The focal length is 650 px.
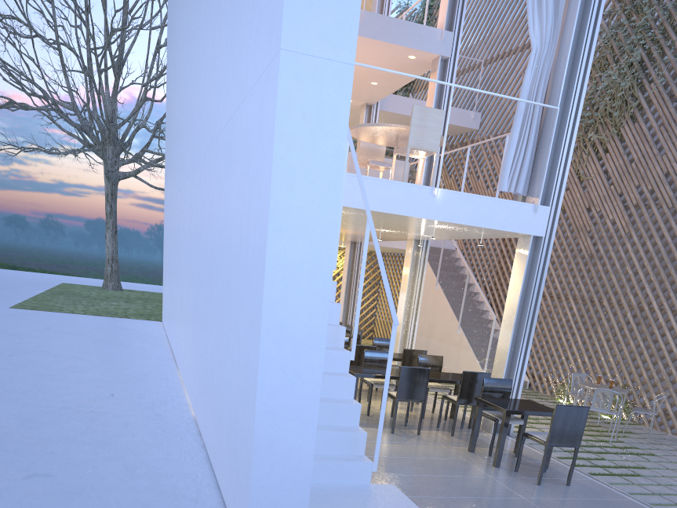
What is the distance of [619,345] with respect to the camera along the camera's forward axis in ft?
24.8

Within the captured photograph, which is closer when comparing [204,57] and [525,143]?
[204,57]

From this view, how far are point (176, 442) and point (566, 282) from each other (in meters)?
4.49

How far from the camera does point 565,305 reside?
6.40m

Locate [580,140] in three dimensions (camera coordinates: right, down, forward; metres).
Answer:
(2.19, -0.93, 6.68)

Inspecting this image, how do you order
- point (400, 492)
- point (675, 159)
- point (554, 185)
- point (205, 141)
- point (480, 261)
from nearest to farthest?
1. point (400, 492)
2. point (205, 141)
3. point (554, 185)
4. point (675, 159)
5. point (480, 261)

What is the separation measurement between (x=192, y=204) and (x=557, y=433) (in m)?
2.67

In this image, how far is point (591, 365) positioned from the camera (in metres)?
5.94

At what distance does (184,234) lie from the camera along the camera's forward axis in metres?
5.14

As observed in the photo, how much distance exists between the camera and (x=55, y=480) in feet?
8.00

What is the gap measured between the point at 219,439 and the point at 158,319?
23.1ft

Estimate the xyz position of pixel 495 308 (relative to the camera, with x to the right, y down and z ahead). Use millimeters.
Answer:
(1718, 560, 7408)

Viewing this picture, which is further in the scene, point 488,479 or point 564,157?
point 564,157

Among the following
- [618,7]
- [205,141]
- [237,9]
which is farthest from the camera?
[618,7]

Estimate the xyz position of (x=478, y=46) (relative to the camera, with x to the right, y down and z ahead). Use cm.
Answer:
(158, -214, 872)

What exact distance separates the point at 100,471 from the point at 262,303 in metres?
1.30

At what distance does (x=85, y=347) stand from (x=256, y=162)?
456 cm

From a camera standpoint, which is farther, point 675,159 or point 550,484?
point 675,159

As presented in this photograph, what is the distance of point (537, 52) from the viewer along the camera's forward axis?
4.34 m

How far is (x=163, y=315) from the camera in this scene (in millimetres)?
8764

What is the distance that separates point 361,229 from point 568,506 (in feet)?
10.6

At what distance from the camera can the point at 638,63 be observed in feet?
20.5

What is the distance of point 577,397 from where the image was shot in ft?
15.5
